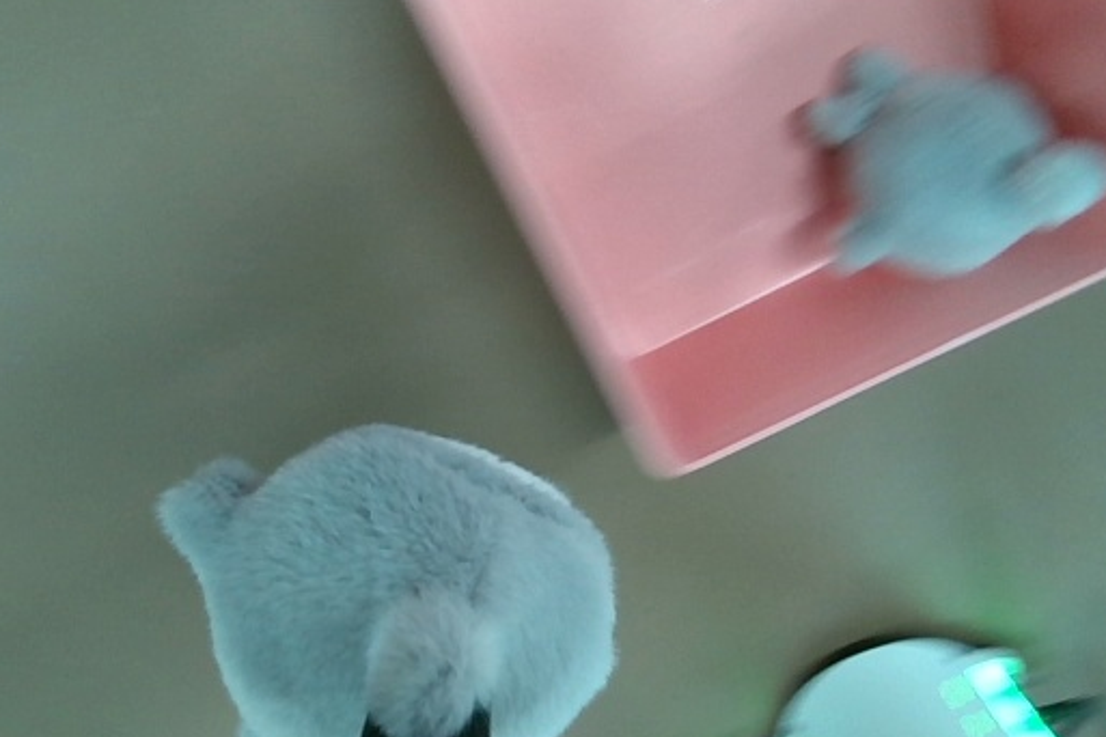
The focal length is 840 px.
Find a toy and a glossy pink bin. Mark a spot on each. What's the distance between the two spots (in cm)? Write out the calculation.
Toy: at (960, 171), depth ≈ 35.3 cm
Glossy pink bin: at (634, 42), depth ≈ 38.3 cm
Gap in the image plane ≈ 15.0 cm
Depth gap = 38.3 - 35.3 = 3.0 cm
Total distance = sqrt(gap in the image plane^2 + depth gap^2) = sqrt(15.0^2 + 3.0^2) = 15.3 cm
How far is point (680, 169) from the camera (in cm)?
41.4
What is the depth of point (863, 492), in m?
0.52
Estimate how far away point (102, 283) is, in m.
0.41
